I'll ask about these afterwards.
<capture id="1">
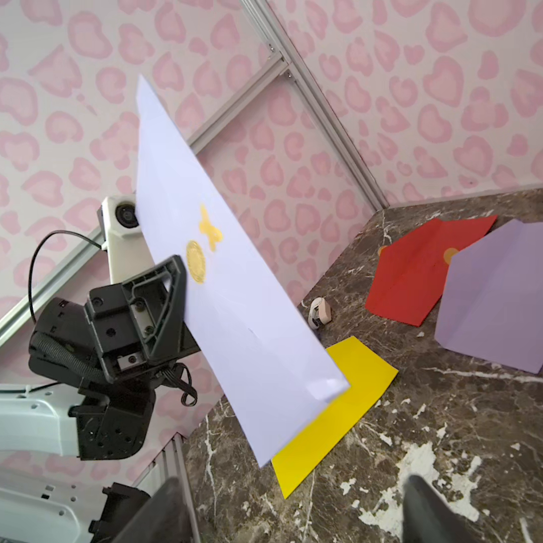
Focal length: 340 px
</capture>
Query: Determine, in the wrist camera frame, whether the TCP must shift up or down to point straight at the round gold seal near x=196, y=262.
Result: up
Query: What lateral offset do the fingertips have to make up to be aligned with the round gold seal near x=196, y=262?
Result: left by 59 mm
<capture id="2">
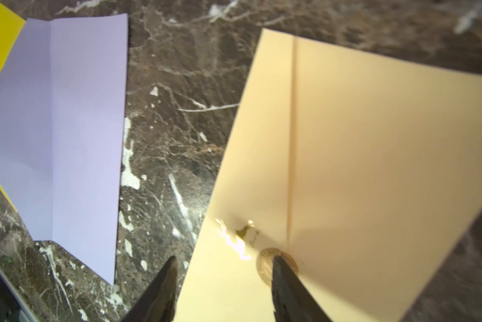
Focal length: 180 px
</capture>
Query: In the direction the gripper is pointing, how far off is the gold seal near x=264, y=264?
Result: ~11 mm
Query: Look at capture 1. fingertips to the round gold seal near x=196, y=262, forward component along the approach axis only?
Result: ~132 mm
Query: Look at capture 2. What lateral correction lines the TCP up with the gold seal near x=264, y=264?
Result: right by 24 mm
